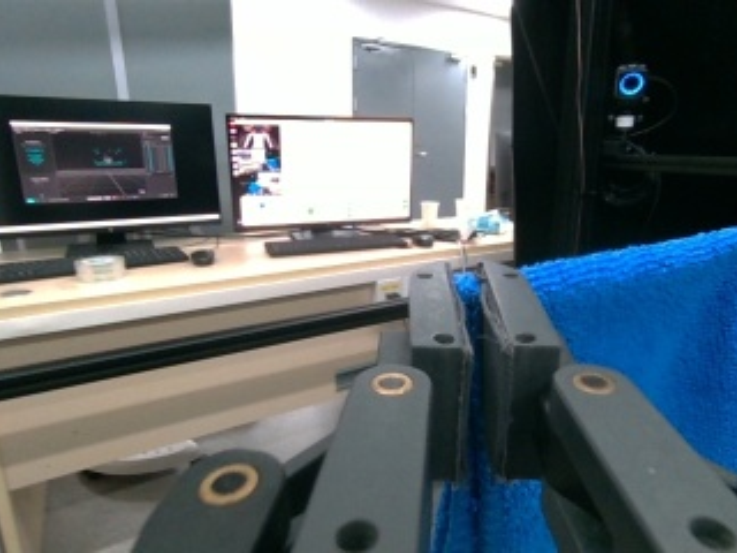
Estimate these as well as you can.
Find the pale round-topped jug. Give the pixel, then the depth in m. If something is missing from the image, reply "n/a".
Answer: n/a
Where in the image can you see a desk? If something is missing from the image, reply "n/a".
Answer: x=155, y=282
